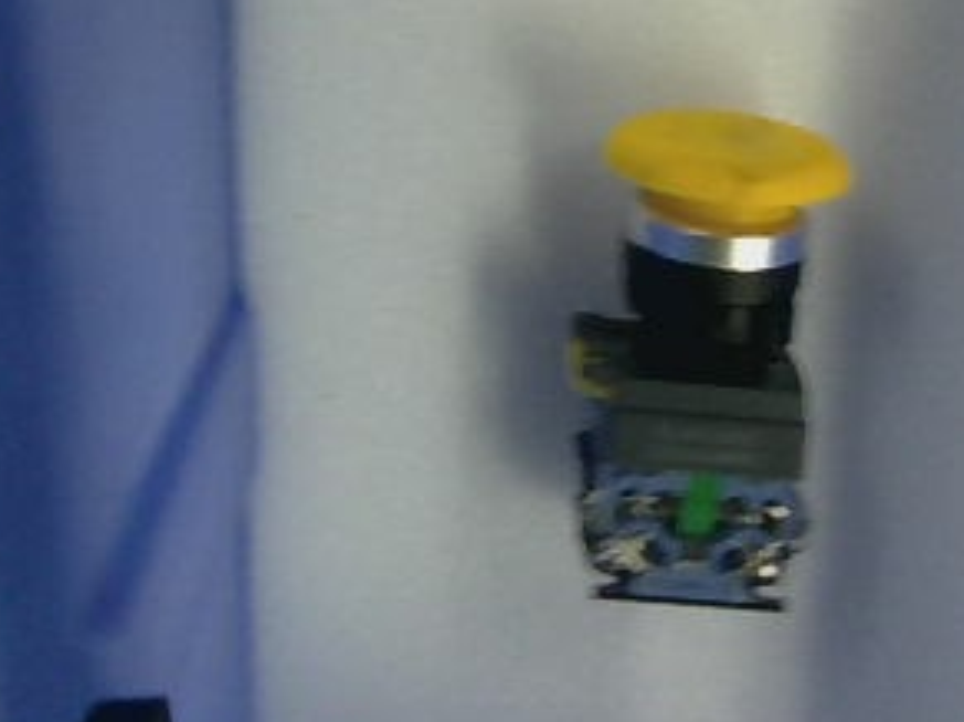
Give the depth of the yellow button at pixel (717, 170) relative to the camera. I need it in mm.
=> ~264 mm
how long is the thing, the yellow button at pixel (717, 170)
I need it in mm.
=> ~41 mm
